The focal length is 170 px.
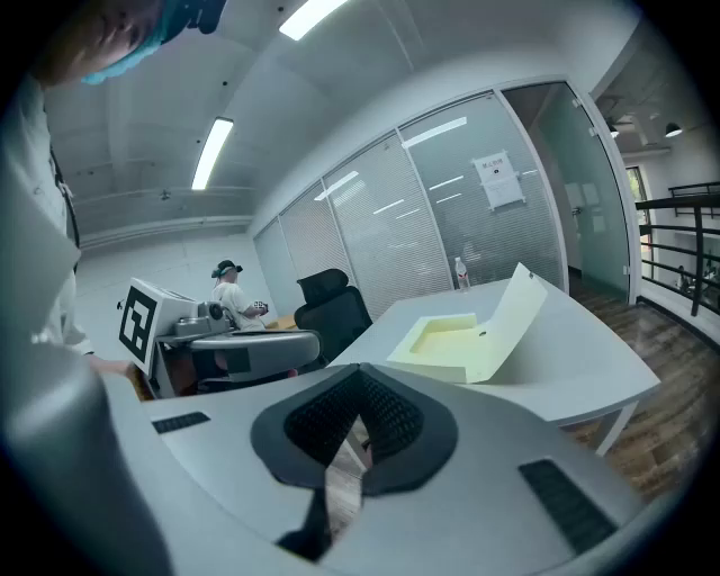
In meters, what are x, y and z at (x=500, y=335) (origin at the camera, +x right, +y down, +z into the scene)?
(0.362, 0.130, 0.370)

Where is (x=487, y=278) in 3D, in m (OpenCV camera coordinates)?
(1.055, -0.070, 1.253)

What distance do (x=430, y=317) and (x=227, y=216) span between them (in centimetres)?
314.8

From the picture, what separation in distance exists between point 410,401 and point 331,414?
43mm

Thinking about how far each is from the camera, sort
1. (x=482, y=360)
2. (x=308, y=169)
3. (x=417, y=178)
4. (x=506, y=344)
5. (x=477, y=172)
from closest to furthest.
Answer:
1. (x=506, y=344)
2. (x=482, y=360)
3. (x=477, y=172)
4. (x=417, y=178)
5. (x=308, y=169)

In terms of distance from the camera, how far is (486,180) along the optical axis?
3.408 feet

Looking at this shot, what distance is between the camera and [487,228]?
115.4 centimetres

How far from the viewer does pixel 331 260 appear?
2.00 metres

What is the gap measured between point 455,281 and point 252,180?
3518 millimetres

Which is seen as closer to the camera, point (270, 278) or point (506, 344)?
point (506, 344)

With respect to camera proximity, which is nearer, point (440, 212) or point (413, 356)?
point (413, 356)

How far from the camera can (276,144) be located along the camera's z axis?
2.00 metres

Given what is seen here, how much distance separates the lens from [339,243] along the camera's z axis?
1882mm

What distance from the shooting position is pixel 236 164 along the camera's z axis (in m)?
2.03

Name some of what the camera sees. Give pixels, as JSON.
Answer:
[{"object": "person", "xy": [232, 296]}]

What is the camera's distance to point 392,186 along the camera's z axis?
144.6cm

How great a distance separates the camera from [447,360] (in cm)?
38.5

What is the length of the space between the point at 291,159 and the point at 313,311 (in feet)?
7.62
